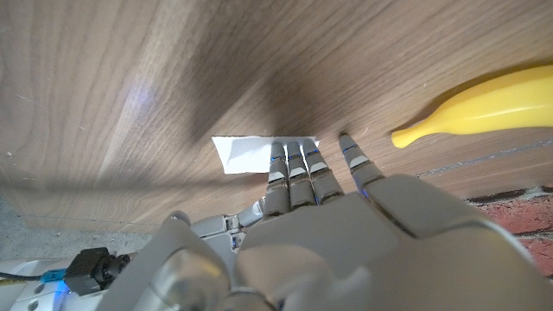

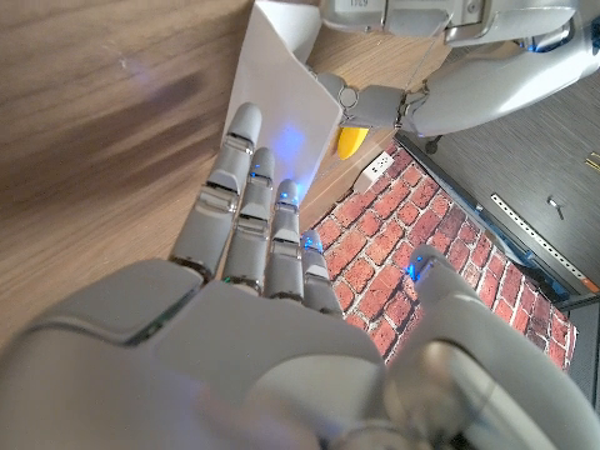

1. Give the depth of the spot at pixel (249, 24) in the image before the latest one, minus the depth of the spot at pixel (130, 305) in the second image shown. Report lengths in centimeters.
2.2 centimetres
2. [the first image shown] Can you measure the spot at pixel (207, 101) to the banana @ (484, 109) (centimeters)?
16.1 centimetres
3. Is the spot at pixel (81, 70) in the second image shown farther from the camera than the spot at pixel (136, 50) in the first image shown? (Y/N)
Y
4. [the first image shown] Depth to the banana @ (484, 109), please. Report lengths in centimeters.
10.8 centimetres
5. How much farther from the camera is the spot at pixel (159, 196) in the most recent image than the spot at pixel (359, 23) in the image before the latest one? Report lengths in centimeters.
11.9 centimetres
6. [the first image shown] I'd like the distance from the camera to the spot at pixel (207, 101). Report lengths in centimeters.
12.1 centimetres
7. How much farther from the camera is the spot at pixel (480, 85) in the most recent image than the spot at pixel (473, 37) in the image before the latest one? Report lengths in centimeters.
7.4 centimetres
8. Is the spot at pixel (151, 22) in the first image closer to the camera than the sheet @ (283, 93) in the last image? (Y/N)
Y
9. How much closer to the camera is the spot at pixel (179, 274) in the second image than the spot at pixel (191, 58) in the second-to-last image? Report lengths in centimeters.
2.1 centimetres
